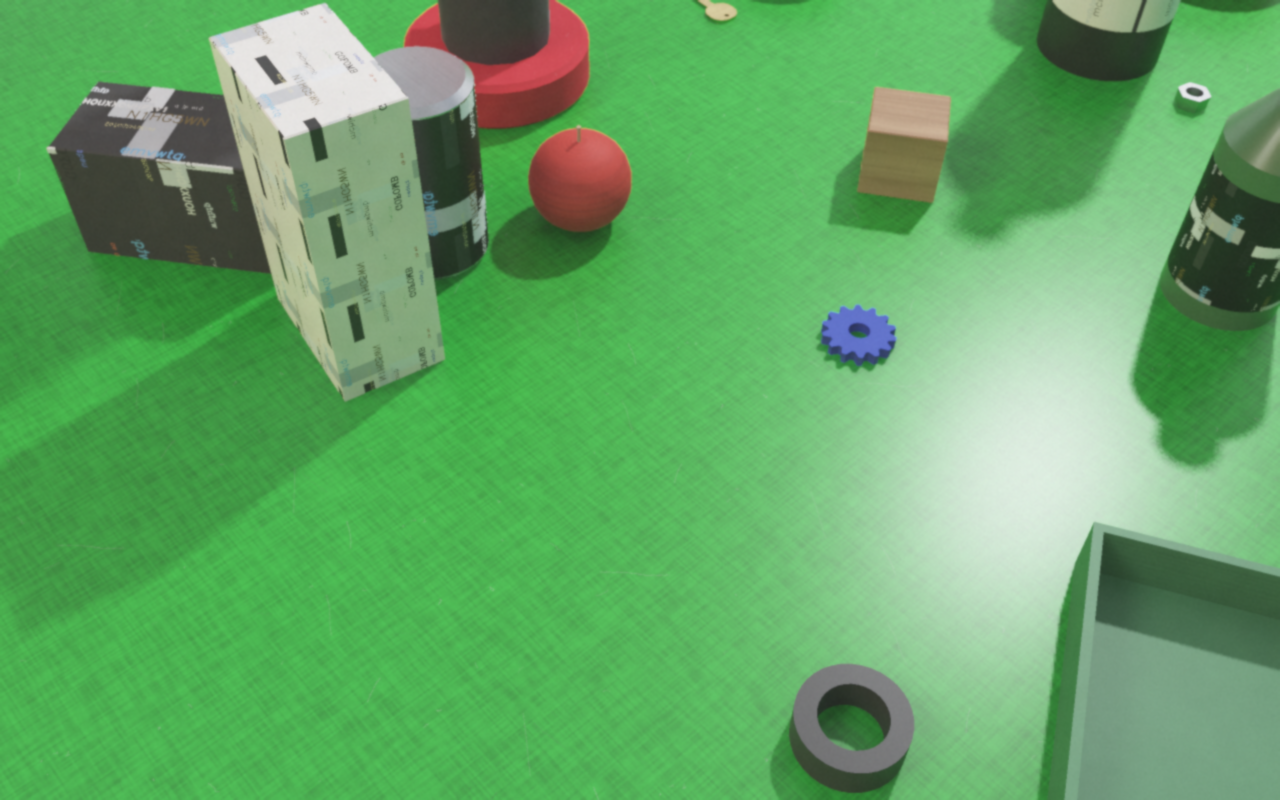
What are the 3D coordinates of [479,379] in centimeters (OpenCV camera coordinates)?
(-8.9, -1.1, 70.8)

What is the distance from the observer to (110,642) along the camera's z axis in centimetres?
59.3

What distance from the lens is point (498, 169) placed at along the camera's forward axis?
32.80 inches

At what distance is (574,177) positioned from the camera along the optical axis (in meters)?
0.75

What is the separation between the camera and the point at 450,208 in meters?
0.72

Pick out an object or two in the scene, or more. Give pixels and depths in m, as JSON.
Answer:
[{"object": "box", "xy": [334, 194], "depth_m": 0.600}, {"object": "gear", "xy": [855, 346], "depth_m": 0.719}]

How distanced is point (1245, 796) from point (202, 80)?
2.534ft

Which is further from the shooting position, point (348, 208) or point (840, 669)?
point (348, 208)

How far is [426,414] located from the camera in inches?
27.16

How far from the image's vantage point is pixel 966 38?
946mm

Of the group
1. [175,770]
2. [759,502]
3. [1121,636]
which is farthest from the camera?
[759,502]

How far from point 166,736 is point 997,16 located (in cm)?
76.6

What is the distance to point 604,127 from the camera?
86.5 centimetres

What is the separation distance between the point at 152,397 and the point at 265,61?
0.20 meters

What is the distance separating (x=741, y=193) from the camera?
82.0cm

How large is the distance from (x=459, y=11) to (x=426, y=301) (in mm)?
248

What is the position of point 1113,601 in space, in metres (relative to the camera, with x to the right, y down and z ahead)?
(0.227, 0.097, 0.613)

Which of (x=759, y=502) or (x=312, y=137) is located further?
(x=759, y=502)
